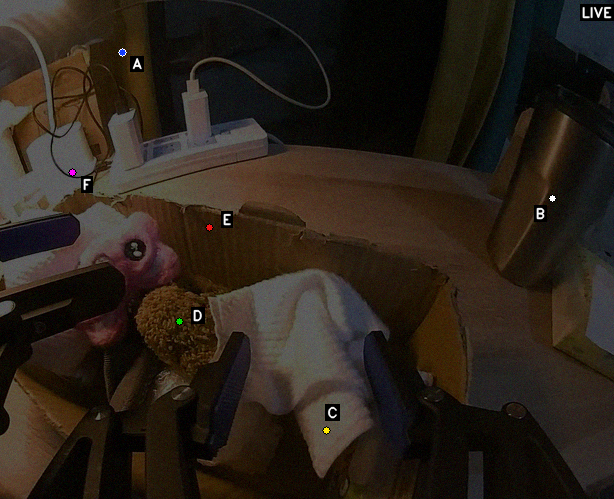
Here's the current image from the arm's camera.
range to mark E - 157mm
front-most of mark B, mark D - mark D
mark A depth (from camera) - 306mm
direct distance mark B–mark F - 491mm
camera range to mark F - 271mm
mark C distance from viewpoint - 87mm
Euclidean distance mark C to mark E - 120mm
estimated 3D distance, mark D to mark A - 452mm
